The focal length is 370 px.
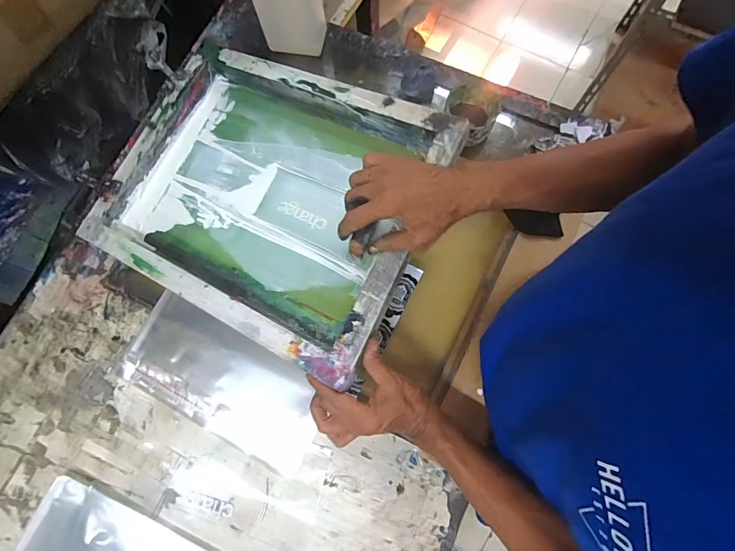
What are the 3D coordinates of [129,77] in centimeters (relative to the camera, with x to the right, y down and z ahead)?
(-44.4, -37.0, 69.2)

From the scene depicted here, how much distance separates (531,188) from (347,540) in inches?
19.16

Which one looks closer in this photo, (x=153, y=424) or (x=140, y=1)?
(x=153, y=424)

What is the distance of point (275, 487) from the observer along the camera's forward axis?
1.639ft

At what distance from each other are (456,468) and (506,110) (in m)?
0.533

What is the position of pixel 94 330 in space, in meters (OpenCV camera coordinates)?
(-0.406, 0.081, 0.551)

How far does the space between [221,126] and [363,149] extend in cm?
23.9

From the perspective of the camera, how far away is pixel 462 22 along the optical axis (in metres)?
1.553

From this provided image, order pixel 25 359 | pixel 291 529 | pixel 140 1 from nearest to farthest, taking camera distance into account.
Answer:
1. pixel 291 529
2. pixel 25 359
3. pixel 140 1

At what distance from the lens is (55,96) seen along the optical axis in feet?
2.109

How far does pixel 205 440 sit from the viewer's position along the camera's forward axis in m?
0.517

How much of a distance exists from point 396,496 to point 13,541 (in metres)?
0.508

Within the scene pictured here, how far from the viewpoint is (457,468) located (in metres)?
0.398

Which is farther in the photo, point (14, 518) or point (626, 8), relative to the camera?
point (626, 8)

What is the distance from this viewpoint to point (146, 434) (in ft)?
1.705

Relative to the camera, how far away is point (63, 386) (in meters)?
0.535

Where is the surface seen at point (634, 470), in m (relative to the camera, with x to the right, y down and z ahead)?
(0.131, 0.096, 0.182)

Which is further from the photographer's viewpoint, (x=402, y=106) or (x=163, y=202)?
(x=163, y=202)

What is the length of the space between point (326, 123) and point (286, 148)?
0.231 feet

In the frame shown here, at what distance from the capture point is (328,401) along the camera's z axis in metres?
0.412

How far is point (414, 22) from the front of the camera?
1.444 m

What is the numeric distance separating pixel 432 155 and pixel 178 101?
409mm

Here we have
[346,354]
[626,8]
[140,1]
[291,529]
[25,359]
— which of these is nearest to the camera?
[346,354]
